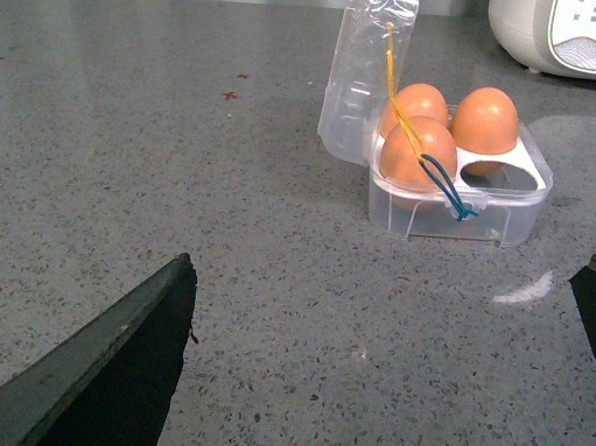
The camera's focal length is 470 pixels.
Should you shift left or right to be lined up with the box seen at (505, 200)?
right

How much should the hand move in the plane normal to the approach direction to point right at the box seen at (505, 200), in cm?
right: 7, down: 6

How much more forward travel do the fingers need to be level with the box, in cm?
12

